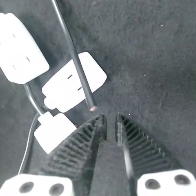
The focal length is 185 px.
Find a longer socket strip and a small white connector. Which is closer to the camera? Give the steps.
Longer socket strip: pixel (15, 49), depth ≈ 13.9 cm
Small white connector: pixel (52, 130), depth ≈ 15.9 cm
Depths: 13.9 < 15.9
Answer: longer socket strip
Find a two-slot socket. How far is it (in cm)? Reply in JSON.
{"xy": [69, 83], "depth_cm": 14.7}
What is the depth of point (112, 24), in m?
0.15
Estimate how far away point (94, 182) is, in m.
0.19
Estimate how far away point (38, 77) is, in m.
0.17
